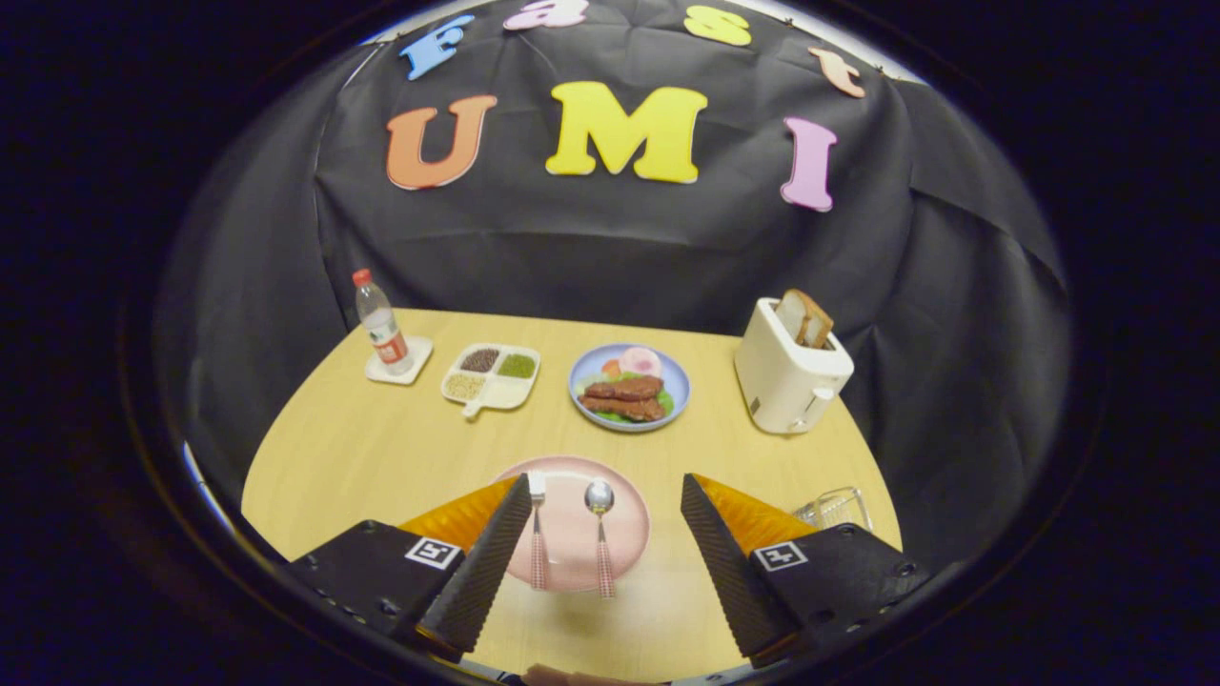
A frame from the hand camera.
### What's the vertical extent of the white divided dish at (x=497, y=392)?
Approximately 20 millimetres

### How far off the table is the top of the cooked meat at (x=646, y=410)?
Approximately 40 millimetres

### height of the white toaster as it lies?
Approximately 182 millimetres

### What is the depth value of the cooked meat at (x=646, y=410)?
Approximately 446 millimetres

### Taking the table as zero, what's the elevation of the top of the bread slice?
Approximately 236 millimetres

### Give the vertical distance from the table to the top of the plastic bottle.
Approximately 226 millimetres

